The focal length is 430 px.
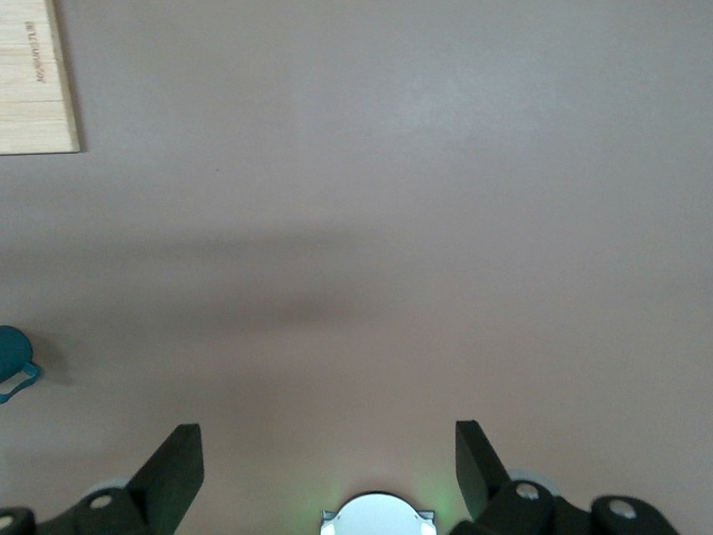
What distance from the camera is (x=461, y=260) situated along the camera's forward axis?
598mm

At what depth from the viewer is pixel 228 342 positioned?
63.8cm

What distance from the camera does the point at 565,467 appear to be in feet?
2.21

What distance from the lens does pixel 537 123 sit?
1.805ft

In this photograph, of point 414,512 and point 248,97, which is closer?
point 248,97

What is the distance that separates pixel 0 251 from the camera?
61.3cm

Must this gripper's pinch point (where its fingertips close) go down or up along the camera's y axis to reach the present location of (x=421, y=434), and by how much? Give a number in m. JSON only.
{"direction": "down", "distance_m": 0.196}

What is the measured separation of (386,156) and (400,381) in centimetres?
32.7

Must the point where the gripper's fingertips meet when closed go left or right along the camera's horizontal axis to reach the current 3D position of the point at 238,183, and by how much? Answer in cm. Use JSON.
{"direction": "left", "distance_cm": 15.1}

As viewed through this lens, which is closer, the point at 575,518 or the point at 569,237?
the point at 575,518

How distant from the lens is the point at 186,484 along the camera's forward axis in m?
0.14

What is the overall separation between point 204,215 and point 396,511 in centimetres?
53.4

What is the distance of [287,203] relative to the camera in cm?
58.6

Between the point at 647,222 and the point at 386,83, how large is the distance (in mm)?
397

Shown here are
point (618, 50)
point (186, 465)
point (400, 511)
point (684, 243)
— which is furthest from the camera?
point (400, 511)

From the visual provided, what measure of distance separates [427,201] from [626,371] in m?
0.39

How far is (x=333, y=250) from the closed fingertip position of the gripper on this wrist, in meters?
0.45

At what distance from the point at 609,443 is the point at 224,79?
2.517 ft

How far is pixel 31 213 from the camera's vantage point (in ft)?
1.96

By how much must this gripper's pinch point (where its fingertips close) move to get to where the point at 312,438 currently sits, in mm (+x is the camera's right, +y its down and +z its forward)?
(-62, 206, 511)

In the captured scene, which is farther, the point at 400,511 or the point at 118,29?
the point at 400,511

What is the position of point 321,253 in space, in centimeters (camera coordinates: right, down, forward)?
(-5.3, -2.2, 60.1)

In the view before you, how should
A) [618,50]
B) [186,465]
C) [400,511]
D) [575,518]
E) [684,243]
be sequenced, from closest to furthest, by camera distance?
[575,518], [186,465], [618,50], [684,243], [400,511]

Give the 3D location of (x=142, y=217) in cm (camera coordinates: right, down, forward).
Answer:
(-30.2, -7.1, 59.6)

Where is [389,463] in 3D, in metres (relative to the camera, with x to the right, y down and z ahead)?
(0.048, 0.308, 0.682)

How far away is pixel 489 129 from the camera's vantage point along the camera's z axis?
1.817 ft

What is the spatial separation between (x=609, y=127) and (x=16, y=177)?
2.612 ft
